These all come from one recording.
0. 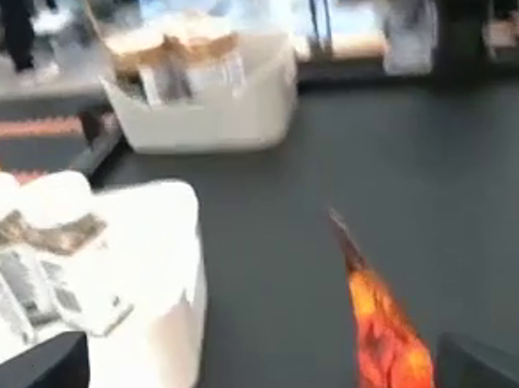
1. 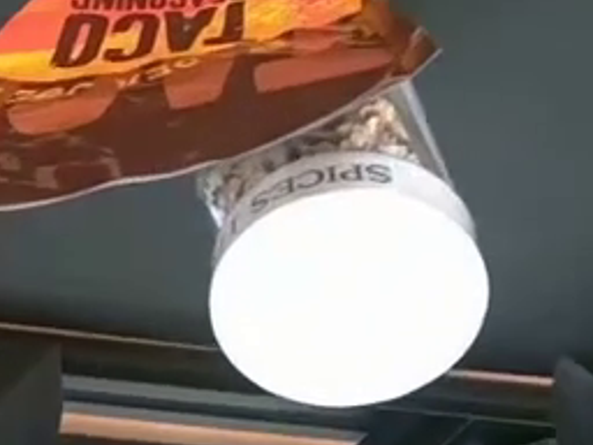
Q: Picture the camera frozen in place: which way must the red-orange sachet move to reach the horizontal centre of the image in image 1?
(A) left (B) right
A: B
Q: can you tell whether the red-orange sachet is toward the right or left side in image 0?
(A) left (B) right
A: B
